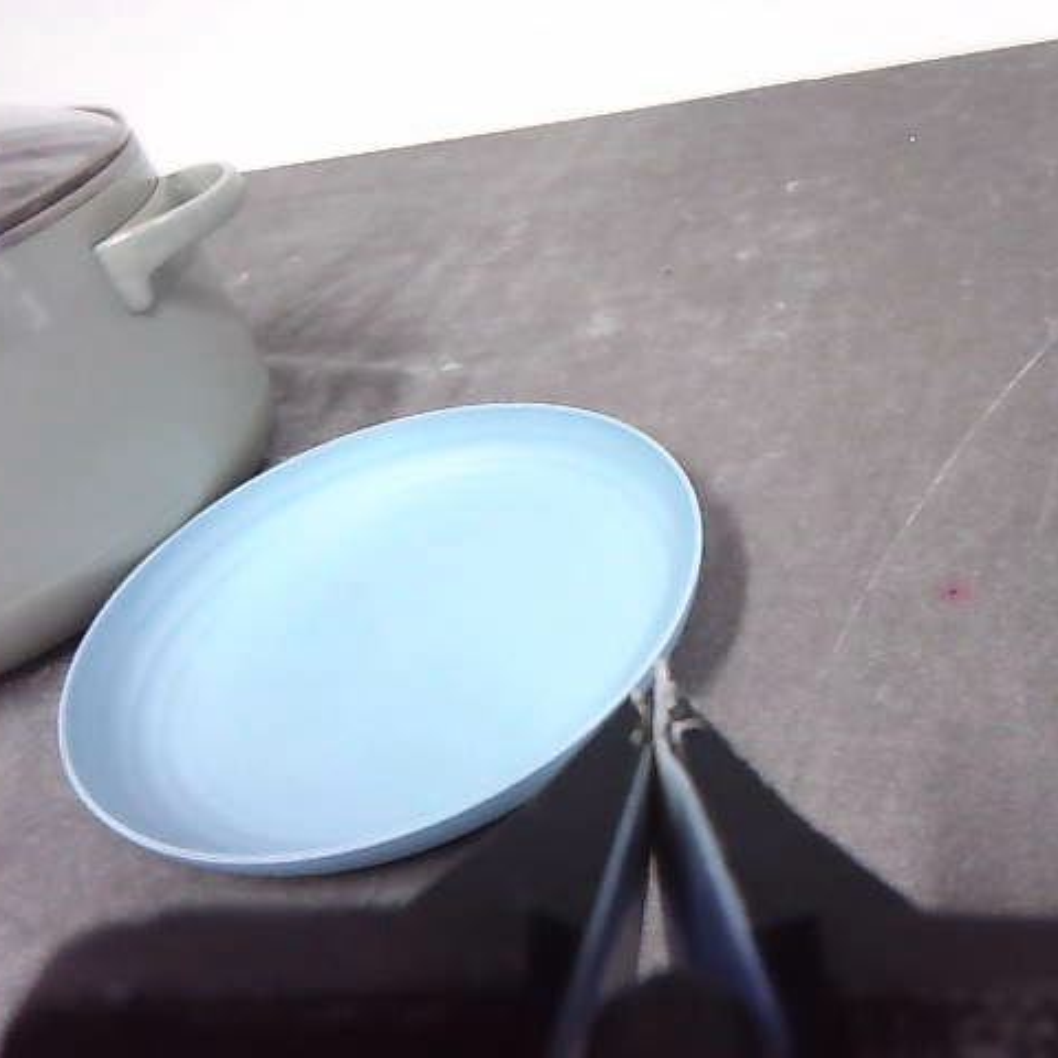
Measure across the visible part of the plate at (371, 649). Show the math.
Actual span ≈ 19.1 cm
Edges: (75, 787), (694, 498)
Span in the image = sqrt((694 - 75)^2 + (787 - 498)^2) = 683 px
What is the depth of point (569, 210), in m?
0.601
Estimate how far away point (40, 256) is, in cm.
30.8
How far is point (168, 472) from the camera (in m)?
0.350
